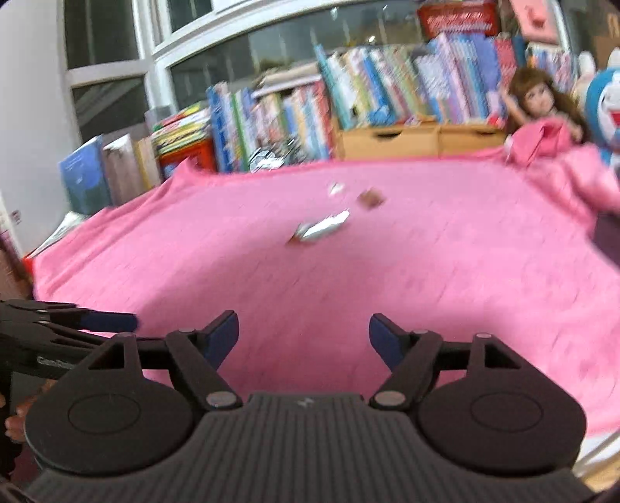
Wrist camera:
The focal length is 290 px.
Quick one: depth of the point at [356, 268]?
Somewhere near 275 mm.
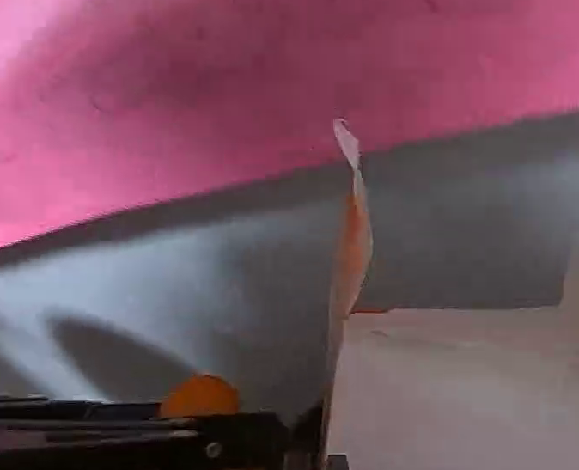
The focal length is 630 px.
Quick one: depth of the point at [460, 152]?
Somewhere near 261 mm.
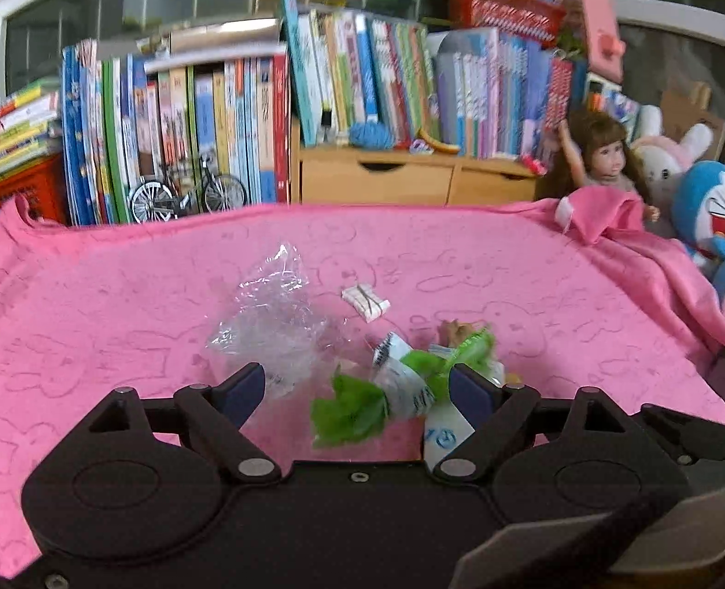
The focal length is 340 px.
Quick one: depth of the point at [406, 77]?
Somewhere near 460 mm.
